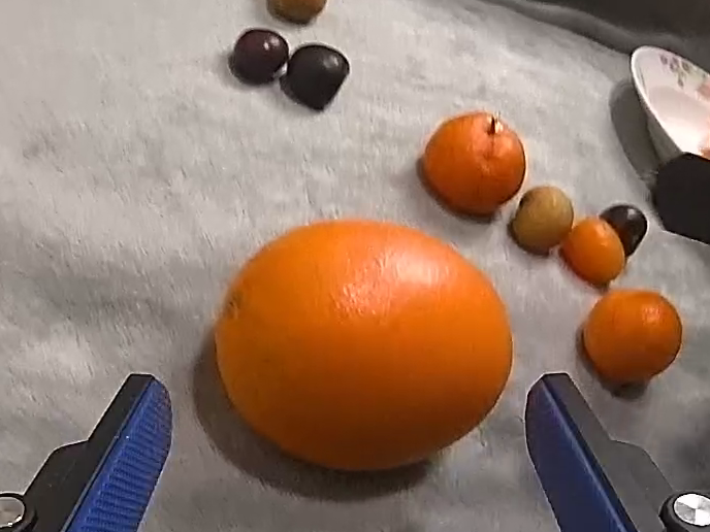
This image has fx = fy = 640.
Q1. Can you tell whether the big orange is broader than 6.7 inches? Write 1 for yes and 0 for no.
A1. 0

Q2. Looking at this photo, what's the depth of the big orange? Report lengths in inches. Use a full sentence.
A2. The image puts the big orange at a depth of 5 inches.

